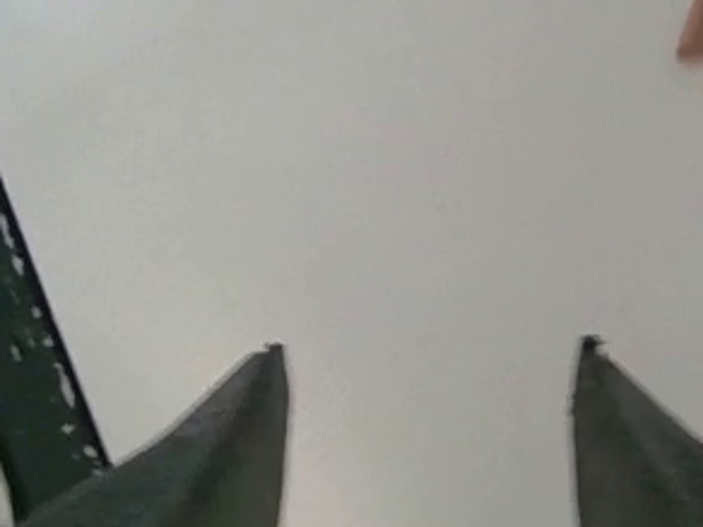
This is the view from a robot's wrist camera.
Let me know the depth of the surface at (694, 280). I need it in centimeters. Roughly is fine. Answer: About 40 centimetres.
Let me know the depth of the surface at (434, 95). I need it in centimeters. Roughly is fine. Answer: About 47 centimetres.
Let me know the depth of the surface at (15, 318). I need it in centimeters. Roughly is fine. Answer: About 53 centimetres.
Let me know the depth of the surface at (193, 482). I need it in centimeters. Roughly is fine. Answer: About 10 centimetres.
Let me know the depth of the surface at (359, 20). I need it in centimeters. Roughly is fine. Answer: About 50 centimetres.
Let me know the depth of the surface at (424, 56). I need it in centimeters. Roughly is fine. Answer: About 48 centimetres.
